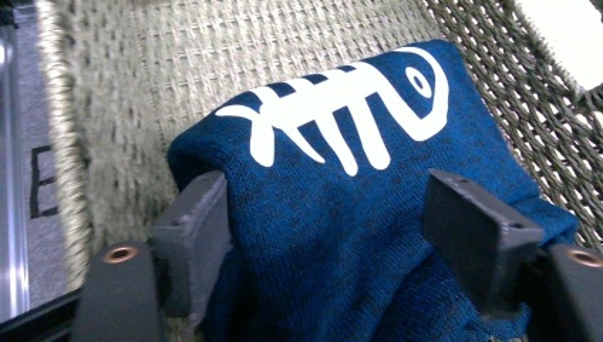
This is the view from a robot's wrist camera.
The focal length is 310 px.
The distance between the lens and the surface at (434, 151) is 16.0 cm.
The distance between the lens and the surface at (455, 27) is 26.1 cm.
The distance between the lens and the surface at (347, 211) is 12.2 cm.
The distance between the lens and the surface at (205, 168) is 10.2 cm.
